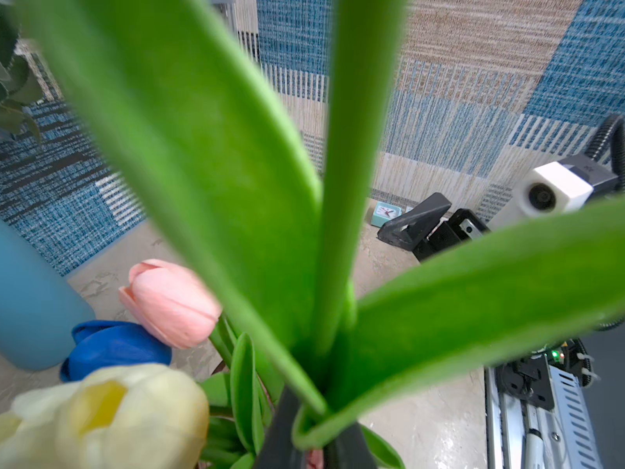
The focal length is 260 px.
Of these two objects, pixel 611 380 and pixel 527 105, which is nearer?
pixel 611 380

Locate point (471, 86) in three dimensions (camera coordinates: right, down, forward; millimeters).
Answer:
(321, -280, 519)

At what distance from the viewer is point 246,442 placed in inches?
5.71

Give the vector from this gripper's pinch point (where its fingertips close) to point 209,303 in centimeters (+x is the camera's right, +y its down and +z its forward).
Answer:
(-5.0, -1.7, 3.3)

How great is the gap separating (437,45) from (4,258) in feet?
2.384

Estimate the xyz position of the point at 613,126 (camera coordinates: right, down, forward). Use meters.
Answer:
(0.250, -0.084, 0.213)

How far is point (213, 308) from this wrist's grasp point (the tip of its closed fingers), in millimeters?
61

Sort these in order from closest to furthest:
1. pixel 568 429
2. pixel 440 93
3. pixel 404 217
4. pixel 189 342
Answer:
pixel 189 342 < pixel 404 217 < pixel 568 429 < pixel 440 93

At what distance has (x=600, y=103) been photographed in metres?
0.456

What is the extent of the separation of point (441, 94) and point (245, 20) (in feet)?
1.641

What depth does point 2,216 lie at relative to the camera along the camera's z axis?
410 mm

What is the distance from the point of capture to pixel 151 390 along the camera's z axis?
2.93 inches

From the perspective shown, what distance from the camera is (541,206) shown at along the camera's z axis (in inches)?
7.43

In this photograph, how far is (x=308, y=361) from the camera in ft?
0.294

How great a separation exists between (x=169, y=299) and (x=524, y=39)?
2.123ft

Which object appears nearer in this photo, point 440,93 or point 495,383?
point 495,383

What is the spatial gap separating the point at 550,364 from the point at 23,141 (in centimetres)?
89.3

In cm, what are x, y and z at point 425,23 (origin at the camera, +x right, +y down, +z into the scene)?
(21.8, -38.1, 49.3)

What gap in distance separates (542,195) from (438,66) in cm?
45.7

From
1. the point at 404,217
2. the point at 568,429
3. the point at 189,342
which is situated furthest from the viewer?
the point at 568,429

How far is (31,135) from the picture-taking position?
41.0cm

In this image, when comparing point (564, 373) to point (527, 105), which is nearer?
point (564, 373)

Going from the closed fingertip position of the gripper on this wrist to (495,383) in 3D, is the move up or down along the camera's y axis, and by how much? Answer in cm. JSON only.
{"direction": "down", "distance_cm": 15.9}

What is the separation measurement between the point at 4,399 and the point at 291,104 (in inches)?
29.09

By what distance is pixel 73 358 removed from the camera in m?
0.109

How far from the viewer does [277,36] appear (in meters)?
0.628

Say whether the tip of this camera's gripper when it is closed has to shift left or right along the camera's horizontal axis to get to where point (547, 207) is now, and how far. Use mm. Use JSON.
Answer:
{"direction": "right", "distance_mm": 167}
